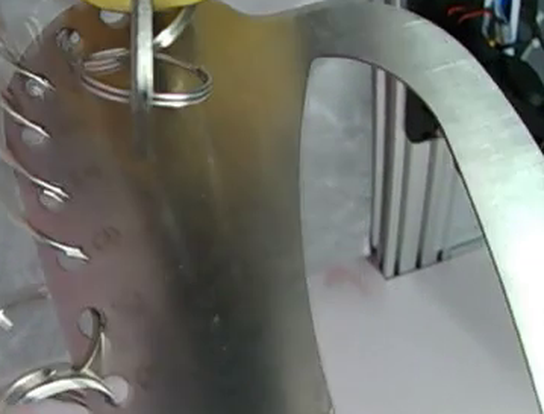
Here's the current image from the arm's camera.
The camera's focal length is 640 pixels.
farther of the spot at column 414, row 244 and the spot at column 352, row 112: the spot at column 414, row 244
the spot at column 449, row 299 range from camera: 0.715 m
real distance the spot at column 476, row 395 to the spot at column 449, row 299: 0.119 m
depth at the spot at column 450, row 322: 0.697 m
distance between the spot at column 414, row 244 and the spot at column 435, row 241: 0.031 m
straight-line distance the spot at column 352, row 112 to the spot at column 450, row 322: 0.289 m
